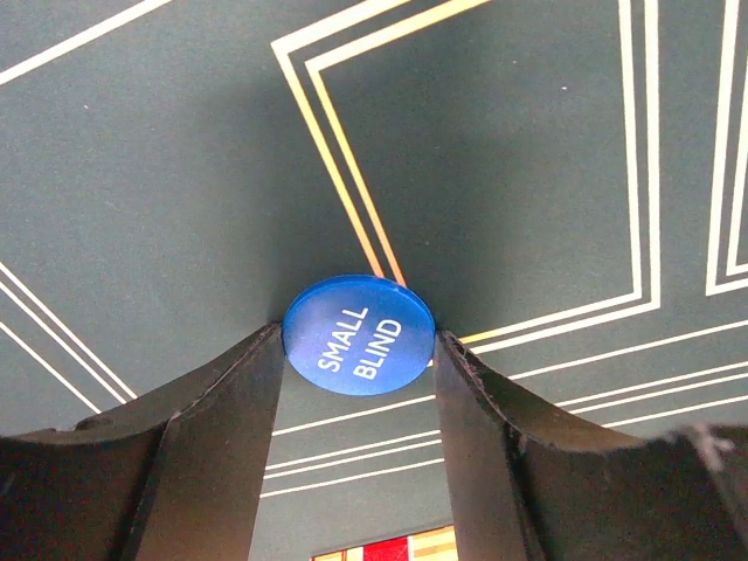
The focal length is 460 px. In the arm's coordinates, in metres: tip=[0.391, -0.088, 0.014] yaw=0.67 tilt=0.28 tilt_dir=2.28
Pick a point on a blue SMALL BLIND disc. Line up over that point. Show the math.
Blue SMALL BLIND disc: at (358, 334)
Where the gripper would land: (356, 338)
Gap right in the image ≈ 0.000 m
Gap up in the image ≈ 0.005 m
Image right, in the arm's axes = (cos(yaw), sin(yaw)) = (cos(0.67), sin(0.67)) = (0.784, 0.621)
Image up, in the arm's axes = (-sin(yaw), cos(yaw)) = (-0.621, 0.784)
Move = gap right × image right + gap up × image up = 0.000 × (0.784, 0.621) + 0.005 × (-0.621, 0.784) = (-0.003, 0.004) m
Target = tip + move = (0.391, -0.088) + (-0.003, 0.004) = (0.388, -0.084) m
Distance to move = √((-0.003)² + 0.004²) = 0.005 m
Lined up already (within 0.02 m)? 0.005 < 0.02, so yes
